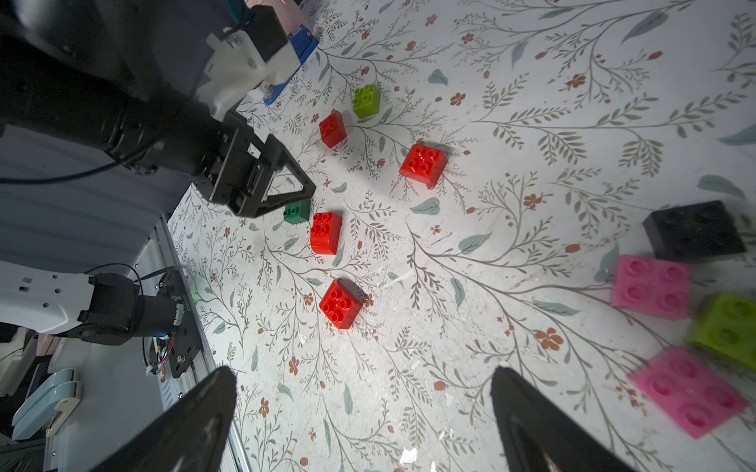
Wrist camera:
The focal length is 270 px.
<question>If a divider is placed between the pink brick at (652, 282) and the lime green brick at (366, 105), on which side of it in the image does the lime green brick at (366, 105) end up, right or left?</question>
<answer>left</answer>
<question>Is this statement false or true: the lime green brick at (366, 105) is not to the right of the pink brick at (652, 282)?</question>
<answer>true</answer>
